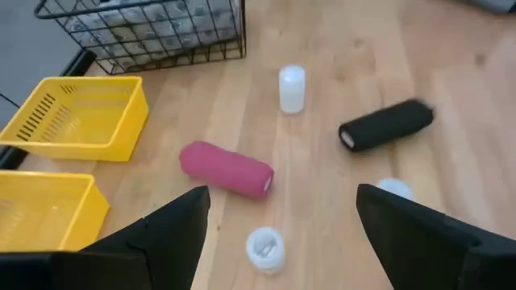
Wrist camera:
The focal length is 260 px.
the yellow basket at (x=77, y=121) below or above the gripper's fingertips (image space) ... above
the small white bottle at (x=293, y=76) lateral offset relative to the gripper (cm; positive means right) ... 2.8
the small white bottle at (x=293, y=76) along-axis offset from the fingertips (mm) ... 222
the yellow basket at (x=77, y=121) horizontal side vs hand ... left
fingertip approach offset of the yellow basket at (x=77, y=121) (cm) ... 27.2
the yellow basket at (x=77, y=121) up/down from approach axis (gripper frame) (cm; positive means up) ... -3.7
